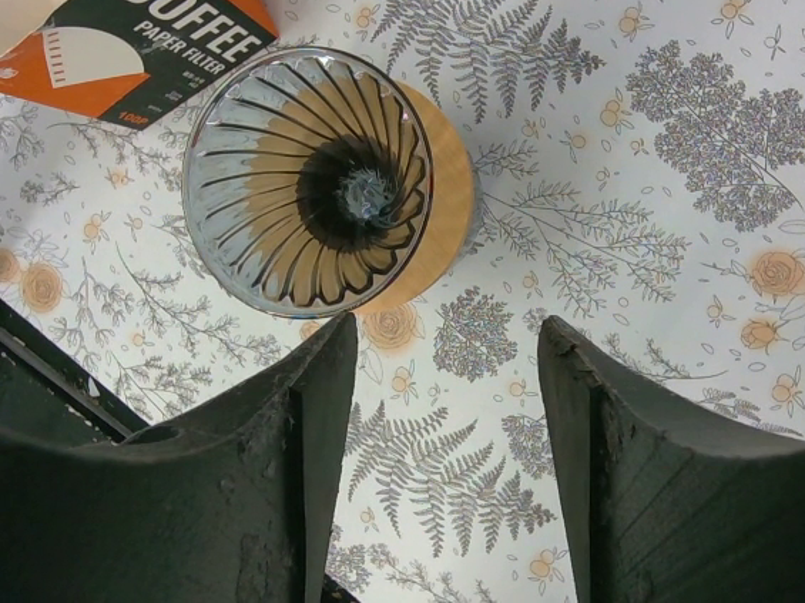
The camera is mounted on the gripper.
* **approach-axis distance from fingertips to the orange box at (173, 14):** 24.0 cm.
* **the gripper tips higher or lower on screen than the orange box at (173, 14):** Lower.
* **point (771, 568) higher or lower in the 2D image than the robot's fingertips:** Lower.
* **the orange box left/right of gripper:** Left.
